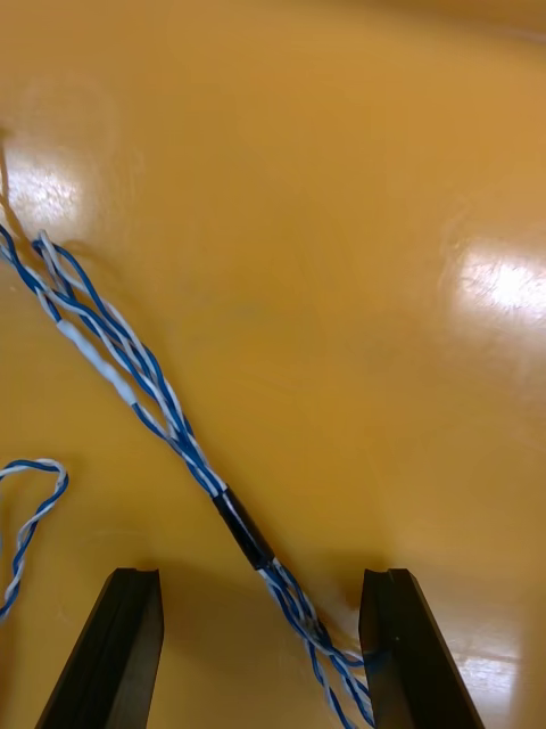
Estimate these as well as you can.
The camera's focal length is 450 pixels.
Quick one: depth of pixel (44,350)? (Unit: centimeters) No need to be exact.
10 centimeters or so.
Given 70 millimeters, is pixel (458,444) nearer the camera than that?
No
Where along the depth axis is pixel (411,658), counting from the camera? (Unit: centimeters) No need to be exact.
Roughly 8 centimeters from the viewpoint.
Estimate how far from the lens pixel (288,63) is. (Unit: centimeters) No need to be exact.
About 9 centimeters from the camera.
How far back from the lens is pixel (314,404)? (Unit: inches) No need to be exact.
About 4 inches.
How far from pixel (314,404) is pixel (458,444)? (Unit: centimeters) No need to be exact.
Somewhere around 3 centimeters.
